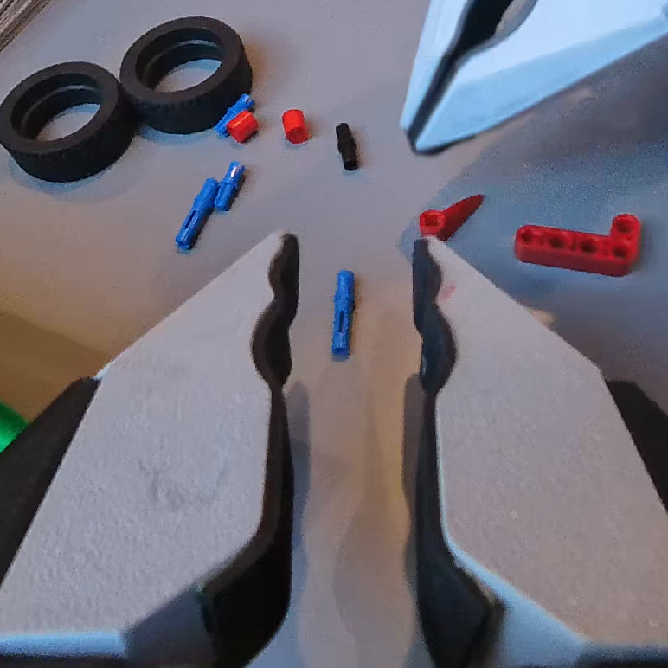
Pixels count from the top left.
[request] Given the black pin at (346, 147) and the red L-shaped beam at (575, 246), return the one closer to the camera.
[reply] Should be the red L-shaped beam.
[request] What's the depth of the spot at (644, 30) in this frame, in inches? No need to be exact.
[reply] I'd estimate 5 inches.
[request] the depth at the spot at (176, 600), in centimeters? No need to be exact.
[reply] That's 7 centimeters.
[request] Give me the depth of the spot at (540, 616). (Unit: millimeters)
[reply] Somewhere near 66 millimeters.
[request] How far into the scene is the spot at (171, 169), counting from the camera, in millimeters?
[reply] Approximately 228 millimeters.
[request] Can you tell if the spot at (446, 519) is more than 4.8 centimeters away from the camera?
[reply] yes
